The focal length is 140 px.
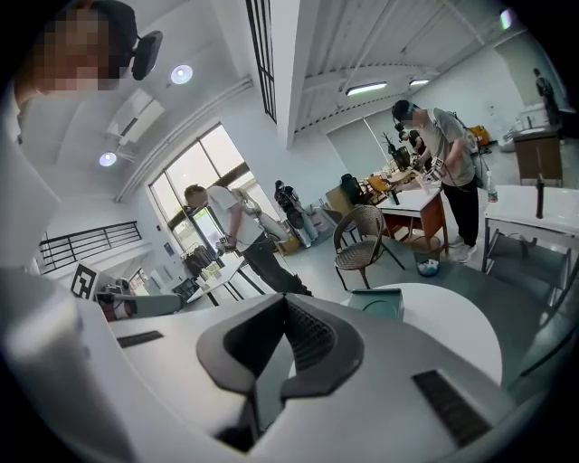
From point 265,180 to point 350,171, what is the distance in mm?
2695

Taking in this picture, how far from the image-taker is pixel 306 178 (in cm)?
387.0

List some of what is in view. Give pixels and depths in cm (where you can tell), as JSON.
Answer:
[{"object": "table", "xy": [452, 335]}, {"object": "box", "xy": [381, 303], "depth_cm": 29.0}]

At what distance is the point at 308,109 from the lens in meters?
2.652

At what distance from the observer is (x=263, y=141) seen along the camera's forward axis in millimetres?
3695

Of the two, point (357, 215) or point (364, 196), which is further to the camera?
point (364, 196)

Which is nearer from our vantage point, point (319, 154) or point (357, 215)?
point (357, 215)

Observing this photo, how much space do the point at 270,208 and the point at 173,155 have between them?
4.098 metres

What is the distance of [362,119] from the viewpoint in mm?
3710

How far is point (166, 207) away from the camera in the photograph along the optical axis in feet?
13.271

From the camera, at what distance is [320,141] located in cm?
376.2

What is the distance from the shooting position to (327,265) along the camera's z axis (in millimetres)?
1967

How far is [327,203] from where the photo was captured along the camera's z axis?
155.02 inches

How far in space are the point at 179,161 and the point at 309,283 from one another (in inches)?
222.32

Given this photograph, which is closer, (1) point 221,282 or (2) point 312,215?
(1) point 221,282

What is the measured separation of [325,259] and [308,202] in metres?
2.196

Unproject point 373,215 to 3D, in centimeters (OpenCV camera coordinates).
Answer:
(72.8, -10.1, 103.8)

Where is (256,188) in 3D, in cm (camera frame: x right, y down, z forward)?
(-93.0, -120.6, 406.5)
